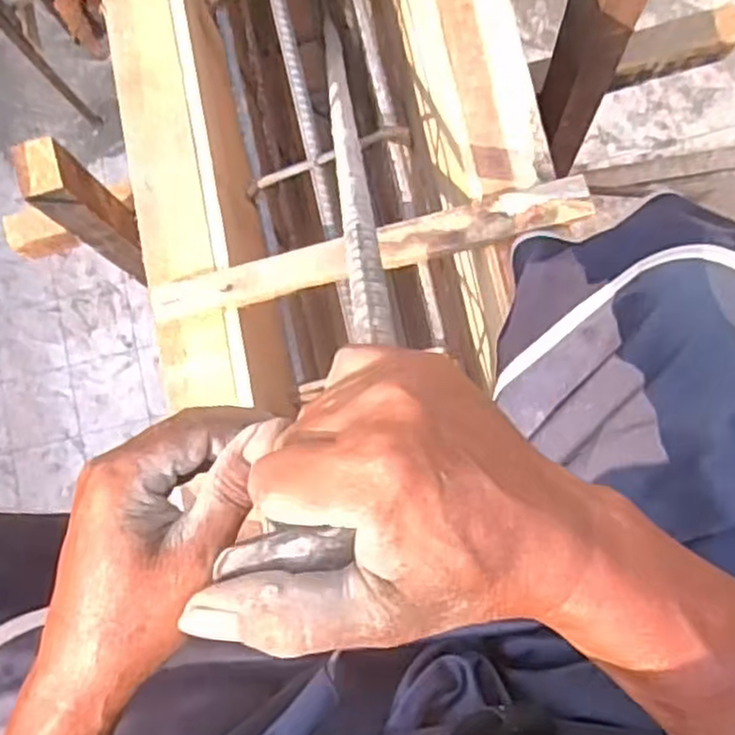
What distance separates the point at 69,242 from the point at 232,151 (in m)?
0.486

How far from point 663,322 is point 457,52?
0.302 meters

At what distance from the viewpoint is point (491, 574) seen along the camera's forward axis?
0.243m

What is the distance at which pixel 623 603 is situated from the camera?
0.849 feet

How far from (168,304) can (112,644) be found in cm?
32.8

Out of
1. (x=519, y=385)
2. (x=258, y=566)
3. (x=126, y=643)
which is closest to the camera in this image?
(x=258, y=566)

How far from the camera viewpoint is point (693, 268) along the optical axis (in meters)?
0.425

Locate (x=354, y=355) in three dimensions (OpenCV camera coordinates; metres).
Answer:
(-0.005, -0.005, 0.305)

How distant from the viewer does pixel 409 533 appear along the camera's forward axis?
0.236 meters

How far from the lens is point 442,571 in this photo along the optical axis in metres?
0.238

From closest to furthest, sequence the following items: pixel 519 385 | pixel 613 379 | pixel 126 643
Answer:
pixel 126 643, pixel 613 379, pixel 519 385

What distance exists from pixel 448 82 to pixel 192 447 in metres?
0.411

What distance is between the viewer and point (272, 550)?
24.2cm

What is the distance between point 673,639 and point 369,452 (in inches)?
5.13

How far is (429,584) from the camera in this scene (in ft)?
0.784

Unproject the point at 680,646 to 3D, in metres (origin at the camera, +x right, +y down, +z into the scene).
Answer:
(0.111, 0.098, 0.259)

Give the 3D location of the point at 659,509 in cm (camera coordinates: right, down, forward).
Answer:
(15.4, 7.5, 38.7)

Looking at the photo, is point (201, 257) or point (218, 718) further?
point (201, 257)

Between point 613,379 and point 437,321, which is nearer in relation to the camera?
point 613,379

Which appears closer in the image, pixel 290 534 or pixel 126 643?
pixel 290 534

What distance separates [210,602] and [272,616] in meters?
0.020

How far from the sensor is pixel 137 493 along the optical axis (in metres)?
0.304

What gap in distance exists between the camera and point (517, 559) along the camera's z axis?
248 millimetres
